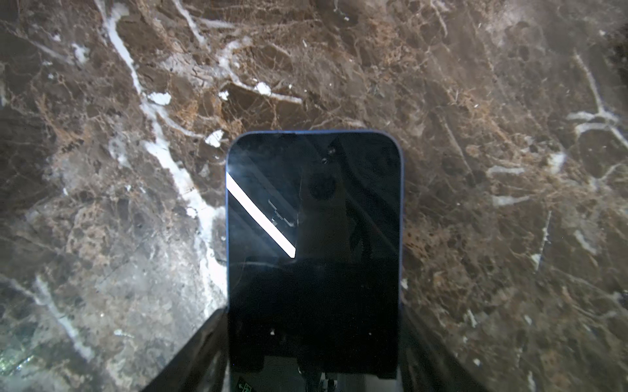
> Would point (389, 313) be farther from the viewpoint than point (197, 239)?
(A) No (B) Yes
A
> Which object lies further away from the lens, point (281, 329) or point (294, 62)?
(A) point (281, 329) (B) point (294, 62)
B
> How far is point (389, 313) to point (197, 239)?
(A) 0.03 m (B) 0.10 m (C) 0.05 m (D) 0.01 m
B
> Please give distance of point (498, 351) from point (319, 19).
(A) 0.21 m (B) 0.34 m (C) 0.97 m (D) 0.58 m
A
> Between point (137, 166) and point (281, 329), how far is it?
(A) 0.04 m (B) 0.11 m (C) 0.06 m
B
